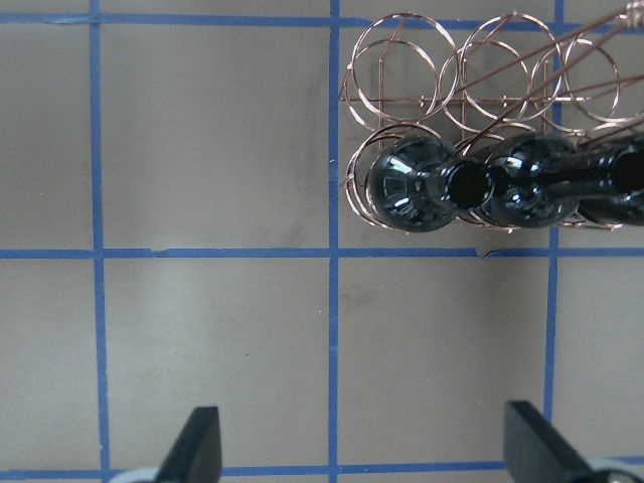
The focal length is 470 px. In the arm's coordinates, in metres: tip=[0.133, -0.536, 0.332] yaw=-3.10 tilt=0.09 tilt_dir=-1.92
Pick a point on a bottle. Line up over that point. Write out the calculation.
Bottle: at (419, 186)
Where the gripper would land: (326, 292)
Gap right in the image ≈ 0.055 m
Gap up in the image ≈ 0.092 m
Image right, in the arm's axes = (cos(yaw), sin(yaw)) = (cos(-3.10), sin(-3.10)) = (-0.999, -0.042)
Image up, in the arm's axes = (-sin(yaw), cos(yaw)) = (0.042, -0.999)
Move = gap right × image right + gap up × image up = 0.055 × (-0.999, -0.042) + 0.092 × (0.042, -0.999) = (-0.051, -0.094) m
New position = tip + move = (0.133, -0.536) + (-0.051, -0.094) = (0.082, -0.630) m
Length of the move = √((-0.051)² + (-0.094)²) = 0.107 m
Lined up already (within 0.02 m)? 0.107 ≥ 0.02, so no
